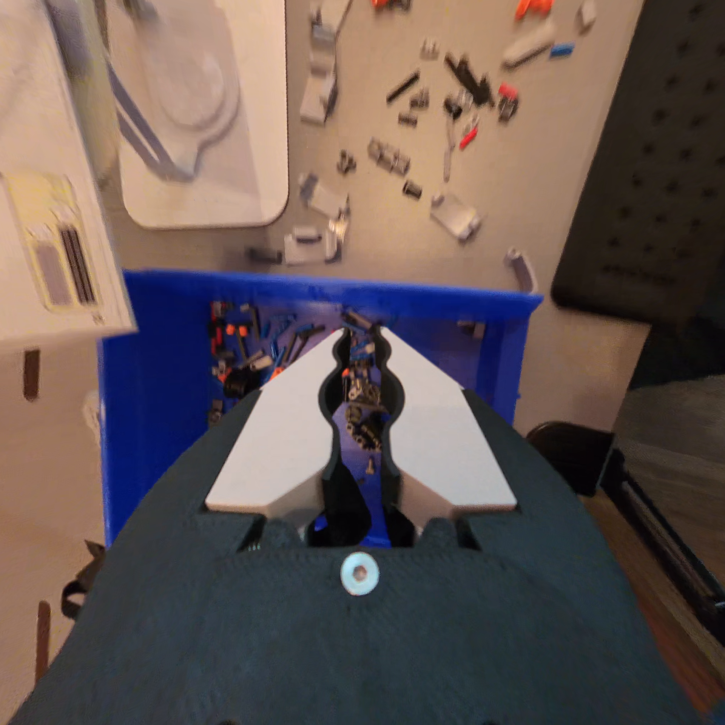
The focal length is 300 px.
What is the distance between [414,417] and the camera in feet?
0.277

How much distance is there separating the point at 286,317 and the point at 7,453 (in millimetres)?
393

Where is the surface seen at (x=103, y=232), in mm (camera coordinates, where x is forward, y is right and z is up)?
(130, -110, 56)

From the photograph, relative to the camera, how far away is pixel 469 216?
25.6cm

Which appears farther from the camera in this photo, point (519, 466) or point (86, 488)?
point (86, 488)

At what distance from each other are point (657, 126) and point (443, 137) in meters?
0.147

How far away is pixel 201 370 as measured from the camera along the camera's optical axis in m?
0.296

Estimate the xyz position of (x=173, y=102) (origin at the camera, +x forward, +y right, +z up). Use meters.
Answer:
(0.269, -0.167, 0.230)

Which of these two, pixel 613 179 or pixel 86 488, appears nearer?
pixel 613 179

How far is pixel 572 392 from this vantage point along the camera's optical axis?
0.264 meters

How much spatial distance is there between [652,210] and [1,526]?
30.06 inches

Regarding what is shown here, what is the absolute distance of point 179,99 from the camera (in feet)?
0.881

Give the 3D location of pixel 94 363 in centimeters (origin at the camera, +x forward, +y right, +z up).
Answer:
(33.0, -29.1, -0.1)

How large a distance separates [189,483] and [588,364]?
30.1 centimetres

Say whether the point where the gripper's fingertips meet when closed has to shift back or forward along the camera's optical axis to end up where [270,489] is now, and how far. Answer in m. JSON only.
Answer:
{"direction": "back", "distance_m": 0.085}

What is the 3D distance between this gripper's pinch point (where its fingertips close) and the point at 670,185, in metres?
0.256

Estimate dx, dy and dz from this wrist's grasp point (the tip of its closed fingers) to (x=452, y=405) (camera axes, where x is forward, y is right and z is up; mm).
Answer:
(-63, 26, -28)

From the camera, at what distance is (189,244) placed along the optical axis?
297 millimetres

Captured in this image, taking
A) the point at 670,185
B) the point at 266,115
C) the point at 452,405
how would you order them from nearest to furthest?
1. the point at 452,405
2. the point at 670,185
3. the point at 266,115

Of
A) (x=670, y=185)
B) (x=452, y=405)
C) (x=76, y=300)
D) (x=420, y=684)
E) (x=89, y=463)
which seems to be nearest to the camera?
(x=420, y=684)

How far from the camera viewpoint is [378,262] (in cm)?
27.4

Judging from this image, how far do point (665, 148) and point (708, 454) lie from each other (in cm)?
124.3

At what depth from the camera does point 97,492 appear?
1.158ft

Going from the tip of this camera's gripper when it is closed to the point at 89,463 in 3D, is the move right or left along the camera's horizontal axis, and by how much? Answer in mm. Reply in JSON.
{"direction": "left", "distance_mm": 314}

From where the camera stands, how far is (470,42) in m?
0.242

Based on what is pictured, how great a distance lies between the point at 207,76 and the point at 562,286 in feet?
1.143

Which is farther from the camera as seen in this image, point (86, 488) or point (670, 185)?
point (86, 488)
